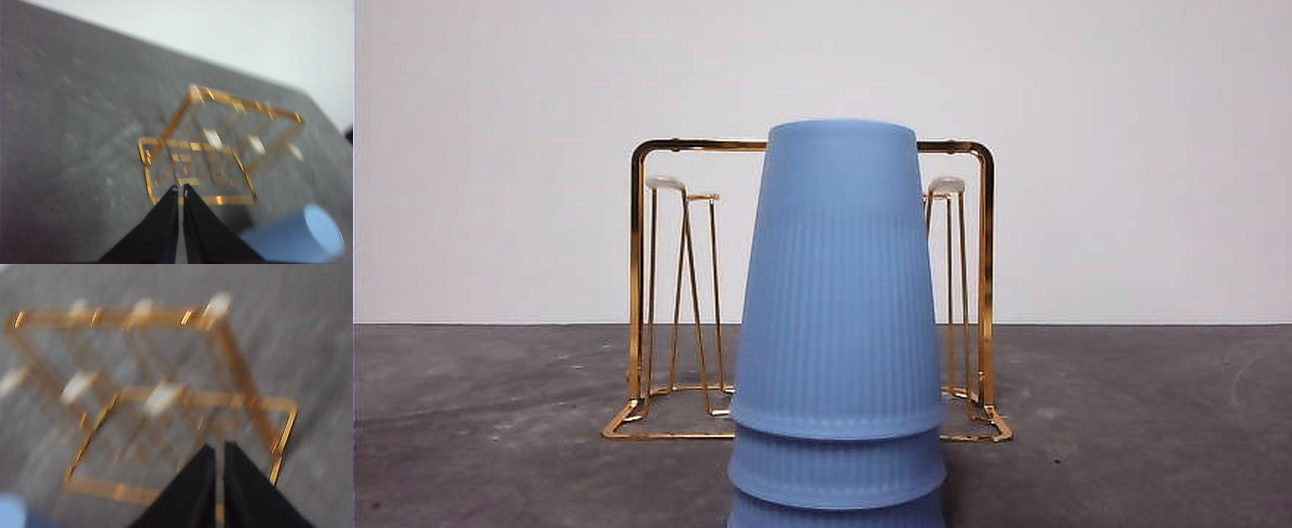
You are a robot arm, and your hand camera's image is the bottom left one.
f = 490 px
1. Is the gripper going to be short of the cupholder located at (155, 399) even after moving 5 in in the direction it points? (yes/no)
yes
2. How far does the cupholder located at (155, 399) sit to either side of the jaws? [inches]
left by 1.6
